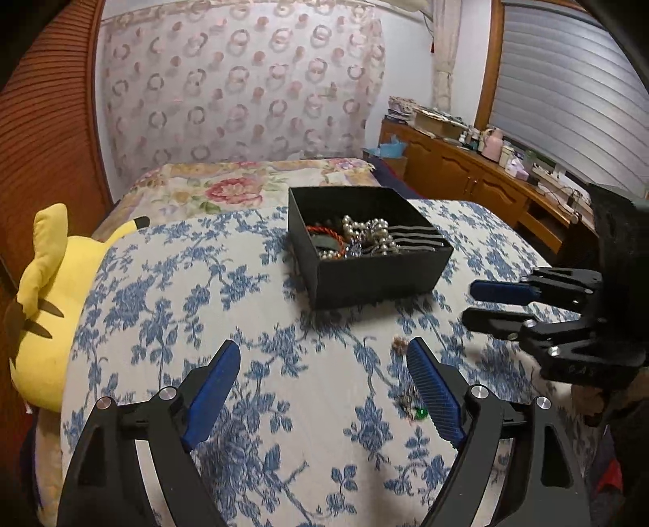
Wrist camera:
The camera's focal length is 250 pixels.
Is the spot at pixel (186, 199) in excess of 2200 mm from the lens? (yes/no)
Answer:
no
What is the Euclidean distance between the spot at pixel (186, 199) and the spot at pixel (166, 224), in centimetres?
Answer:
75.6 cm
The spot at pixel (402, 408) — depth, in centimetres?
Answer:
15.2 cm
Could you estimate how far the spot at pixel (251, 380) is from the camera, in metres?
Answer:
0.158 m
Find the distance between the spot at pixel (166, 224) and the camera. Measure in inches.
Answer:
11.2 in
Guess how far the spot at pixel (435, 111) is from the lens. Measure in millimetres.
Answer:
1452 mm
